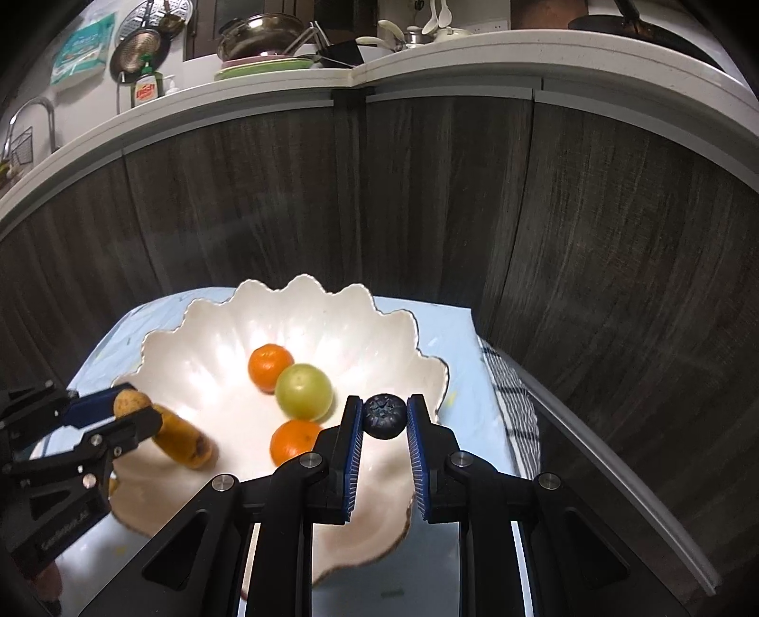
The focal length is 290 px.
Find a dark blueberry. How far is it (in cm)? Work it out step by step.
Pixel: (385, 414)
Edges: (384, 394), (384, 439)
Size in pixels = 439 - 394 = 45 px
Physical size ≈ 1.9 cm
Depth = focal length · physical size / size in pixels = 290 · 1.9 / 45 = 12.2 cm
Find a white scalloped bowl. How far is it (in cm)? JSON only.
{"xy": [193, 369], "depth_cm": 25.3}
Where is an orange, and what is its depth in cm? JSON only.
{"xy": [270, 359], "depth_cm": 24.3}
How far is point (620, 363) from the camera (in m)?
0.214
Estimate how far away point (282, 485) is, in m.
0.066
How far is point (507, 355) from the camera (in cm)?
35.9
